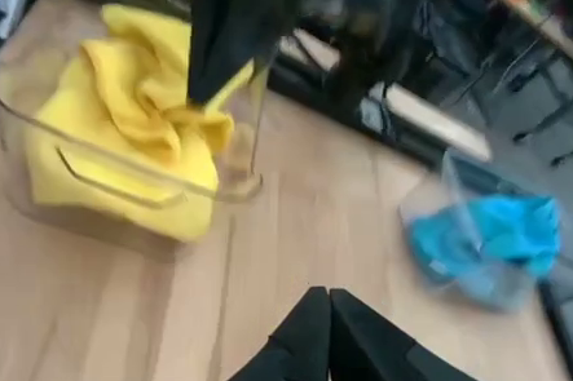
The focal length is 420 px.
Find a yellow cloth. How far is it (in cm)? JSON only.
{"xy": [117, 106], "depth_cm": 31.0}
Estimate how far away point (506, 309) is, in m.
0.54
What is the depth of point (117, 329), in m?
0.29
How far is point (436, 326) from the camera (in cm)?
46.5
